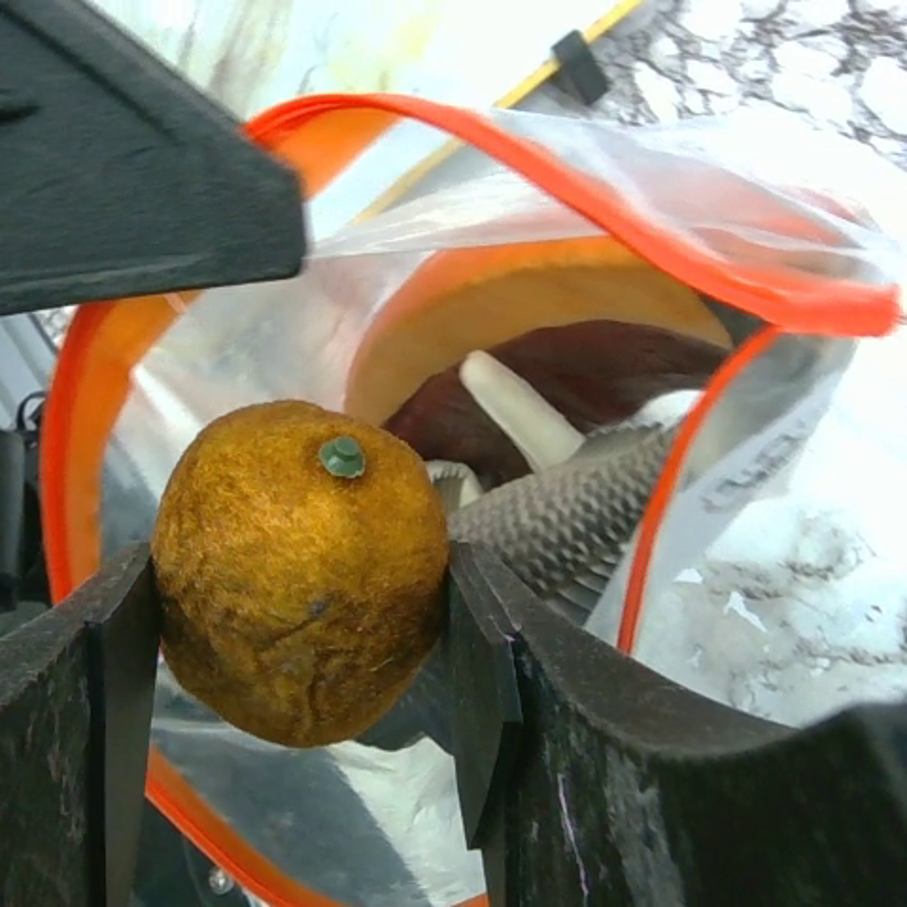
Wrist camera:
Query: I need the width of the small round orange toy fruit. [m] Answer in JSON.
Result: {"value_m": 0.045}
Query: Camera distance of the small round orange toy fruit in m? Answer in JSON.
Result: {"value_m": 0.120}
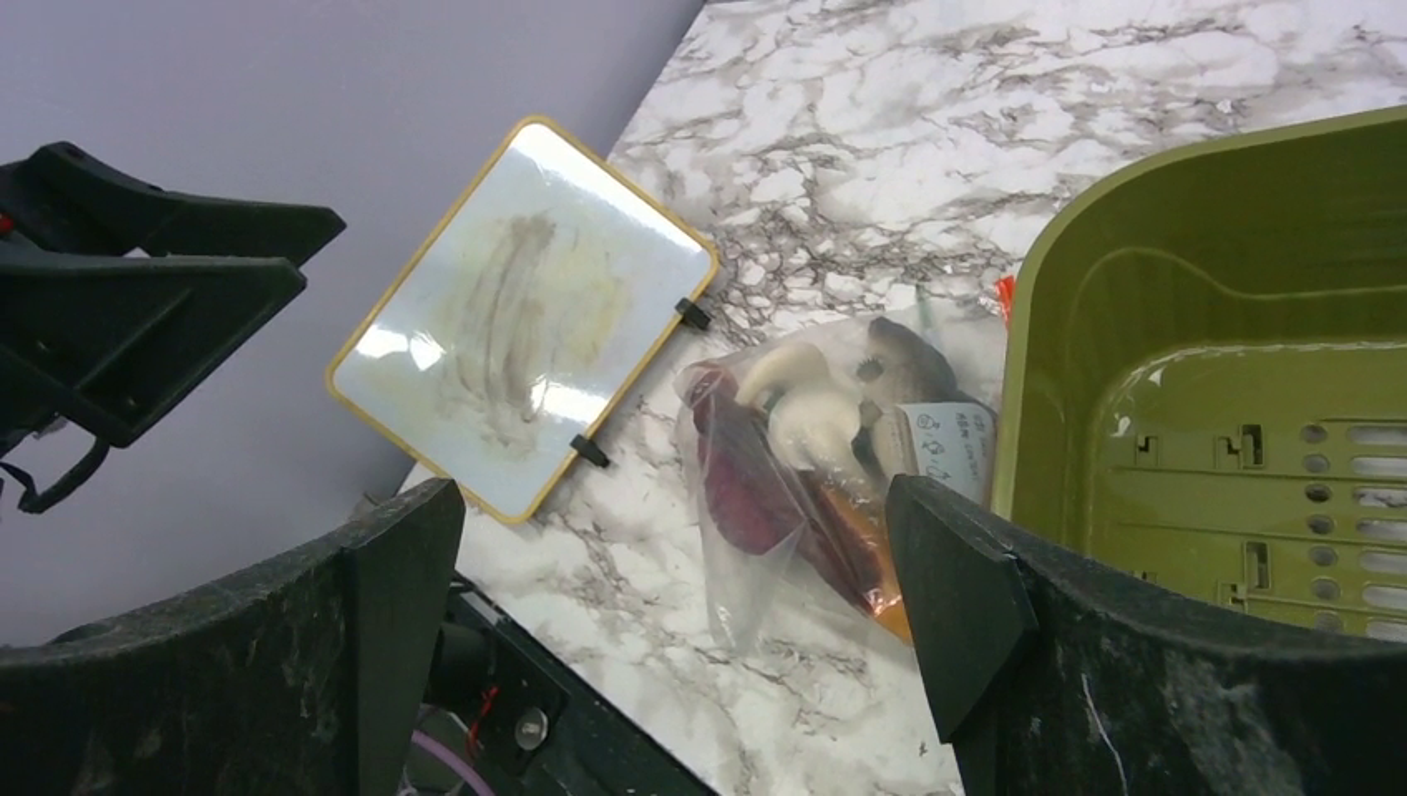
Query: I need the width of the tan-rimmed white board. [m] Answer in JSON.
Result: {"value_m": 0.211}
Query: Camera distance of the tan-rimmed white board in m? Answer in JSON.
Result: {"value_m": 0.612}
